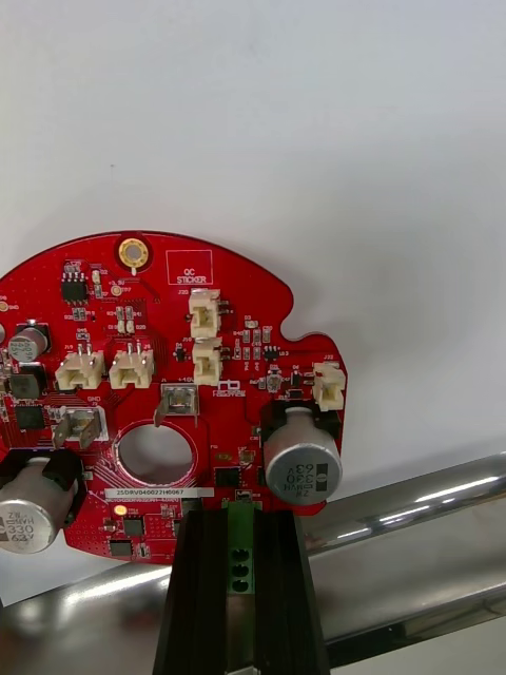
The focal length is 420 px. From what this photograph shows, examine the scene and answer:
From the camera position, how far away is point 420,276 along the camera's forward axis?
11.2cm

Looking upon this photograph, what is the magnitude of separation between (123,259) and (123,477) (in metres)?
0.06

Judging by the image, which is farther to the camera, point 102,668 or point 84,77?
point 102,668

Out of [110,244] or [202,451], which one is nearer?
[110,244]

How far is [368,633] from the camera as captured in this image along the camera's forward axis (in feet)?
0.34

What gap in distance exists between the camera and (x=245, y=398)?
0.331ft

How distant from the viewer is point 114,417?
0.10 metres

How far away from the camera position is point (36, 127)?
0.09 metres

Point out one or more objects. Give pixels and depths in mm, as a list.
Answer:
- round red circuit board (169, 359): 94 mm

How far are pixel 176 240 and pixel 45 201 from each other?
0.110 feet

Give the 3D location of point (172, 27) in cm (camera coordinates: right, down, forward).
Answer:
(-1.5, -6.3, 8.7)

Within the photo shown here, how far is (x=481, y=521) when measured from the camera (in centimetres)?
12.3

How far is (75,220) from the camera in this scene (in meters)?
0.09

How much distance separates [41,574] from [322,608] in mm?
80

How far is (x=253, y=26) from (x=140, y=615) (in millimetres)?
154

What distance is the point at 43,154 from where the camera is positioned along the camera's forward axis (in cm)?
9.0

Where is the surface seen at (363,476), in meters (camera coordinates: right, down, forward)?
(0.037, 0.046, 0.128)
